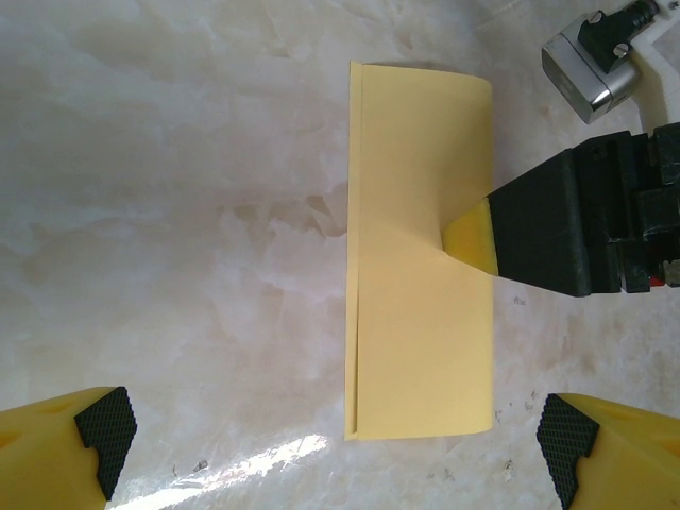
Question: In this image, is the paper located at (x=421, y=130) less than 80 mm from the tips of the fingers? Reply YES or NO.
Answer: NO

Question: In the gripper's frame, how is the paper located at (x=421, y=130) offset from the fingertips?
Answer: right 47 mm / up 35 mm / forward 169 mm

